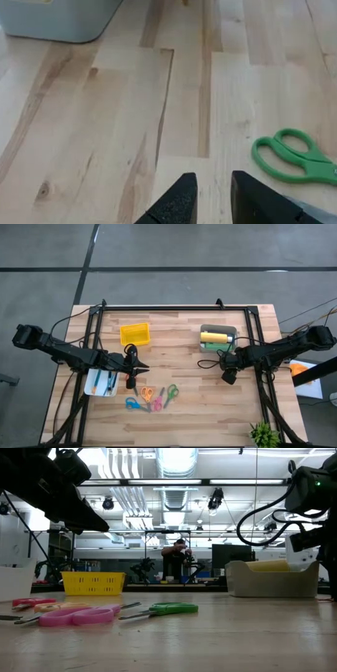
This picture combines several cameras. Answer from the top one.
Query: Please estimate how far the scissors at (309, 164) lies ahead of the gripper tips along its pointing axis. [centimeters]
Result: 14.0
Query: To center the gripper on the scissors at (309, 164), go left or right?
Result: right
